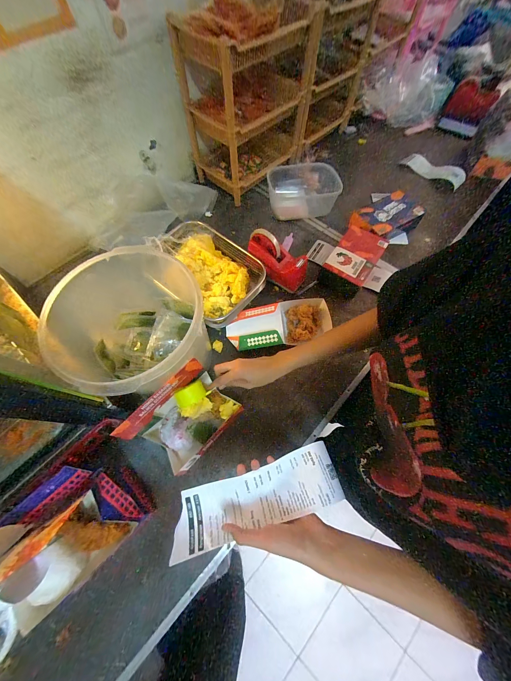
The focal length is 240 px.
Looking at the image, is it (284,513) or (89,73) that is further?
(89,73)

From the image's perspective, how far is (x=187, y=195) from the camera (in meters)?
0.709

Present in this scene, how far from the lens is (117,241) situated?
62.8 cm

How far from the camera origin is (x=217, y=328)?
59.5 centimetres

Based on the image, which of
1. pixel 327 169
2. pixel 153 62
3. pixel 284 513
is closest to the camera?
pixel 284 513

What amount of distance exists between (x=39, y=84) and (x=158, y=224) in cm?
30.4

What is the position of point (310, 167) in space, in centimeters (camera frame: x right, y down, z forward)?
(16.9, -52.1, 73.7)

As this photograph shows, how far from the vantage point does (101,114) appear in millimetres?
579

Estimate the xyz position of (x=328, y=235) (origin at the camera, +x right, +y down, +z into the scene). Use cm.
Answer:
(21.7, -30.5, 71.1)

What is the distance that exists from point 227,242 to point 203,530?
0.609 meters

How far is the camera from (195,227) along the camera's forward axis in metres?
0.665

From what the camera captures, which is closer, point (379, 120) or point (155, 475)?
point (155, 475)

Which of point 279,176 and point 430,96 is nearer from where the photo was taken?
point 279,176

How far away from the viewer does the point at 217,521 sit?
318 mm

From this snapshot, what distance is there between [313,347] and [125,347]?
41.4cm

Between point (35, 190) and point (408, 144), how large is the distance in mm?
1187

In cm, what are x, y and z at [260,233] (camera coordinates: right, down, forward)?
(1.4, -25.3, 58.2)

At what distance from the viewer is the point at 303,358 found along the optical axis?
0.442 metres

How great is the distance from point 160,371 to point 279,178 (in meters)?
0.682

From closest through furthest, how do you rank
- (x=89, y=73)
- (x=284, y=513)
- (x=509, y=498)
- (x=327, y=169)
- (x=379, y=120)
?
1. (x=284, y=513)
2. (x=509, y=498)
3. (x=89, y=73)
4. (x=327, y=169)
5. (x=379, y=120)

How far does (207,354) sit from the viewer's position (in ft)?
1.932

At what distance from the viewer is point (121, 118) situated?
61.2 centimetres

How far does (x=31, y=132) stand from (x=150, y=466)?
2.313 ft
